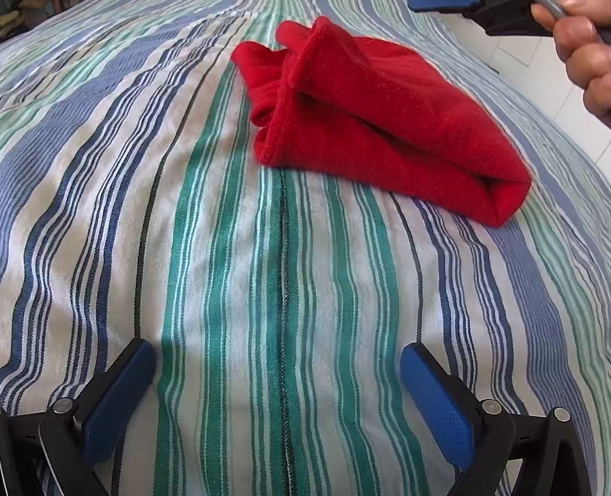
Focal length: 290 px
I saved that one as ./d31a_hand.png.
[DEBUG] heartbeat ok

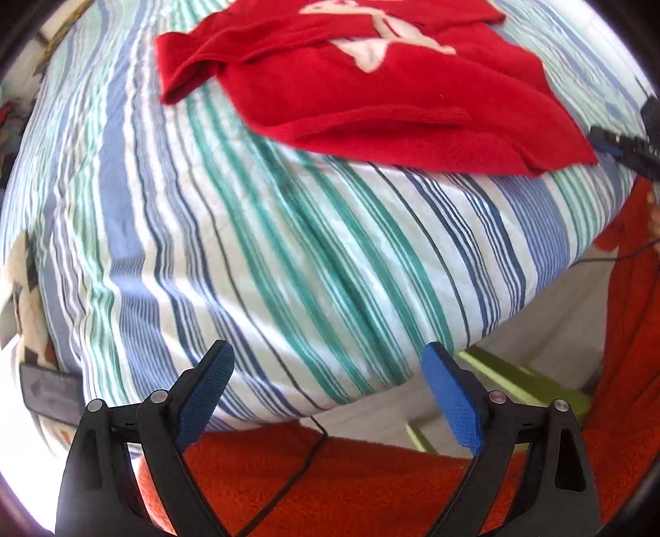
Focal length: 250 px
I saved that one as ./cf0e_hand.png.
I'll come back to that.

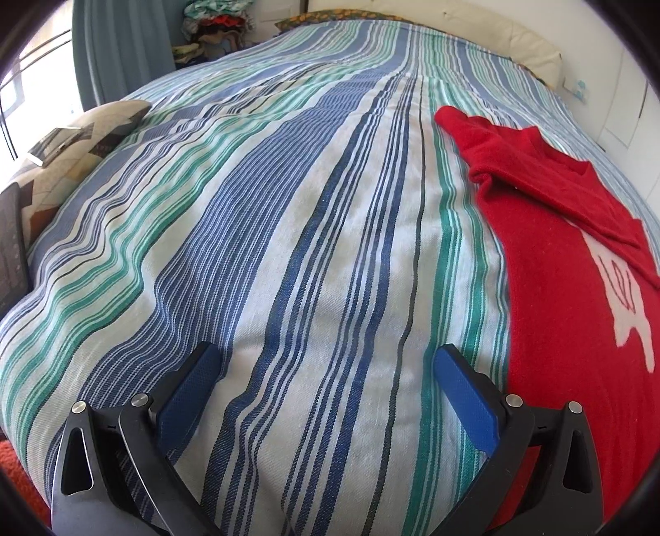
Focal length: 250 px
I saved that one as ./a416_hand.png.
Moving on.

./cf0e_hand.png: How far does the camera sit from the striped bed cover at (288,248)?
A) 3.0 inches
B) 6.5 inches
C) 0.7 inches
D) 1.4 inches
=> B) 6.5 inches
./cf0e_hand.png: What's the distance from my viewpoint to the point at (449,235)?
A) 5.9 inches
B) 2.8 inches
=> A) 5.9 inches
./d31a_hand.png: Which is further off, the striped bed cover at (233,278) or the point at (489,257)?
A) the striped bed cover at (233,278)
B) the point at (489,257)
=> B) the point at (489,257)
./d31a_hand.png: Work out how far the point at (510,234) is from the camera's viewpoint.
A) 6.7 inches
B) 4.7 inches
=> A) 6.7 inches
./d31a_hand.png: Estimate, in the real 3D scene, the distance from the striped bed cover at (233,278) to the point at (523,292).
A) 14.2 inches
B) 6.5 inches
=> B) 6.5 inches
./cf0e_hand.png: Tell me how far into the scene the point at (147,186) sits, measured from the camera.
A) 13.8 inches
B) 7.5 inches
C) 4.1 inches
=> B) 7.5 inches
